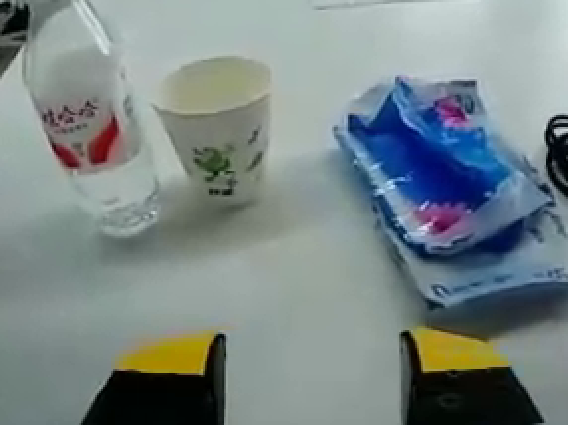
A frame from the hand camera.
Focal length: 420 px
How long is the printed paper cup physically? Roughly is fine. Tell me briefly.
It comes to about 88 mm.
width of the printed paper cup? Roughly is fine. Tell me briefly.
The printed paper cup: about 61 mm.
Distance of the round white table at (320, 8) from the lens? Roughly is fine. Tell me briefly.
About 560 mm from the camera.
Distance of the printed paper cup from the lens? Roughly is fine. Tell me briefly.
Around 226 mm.
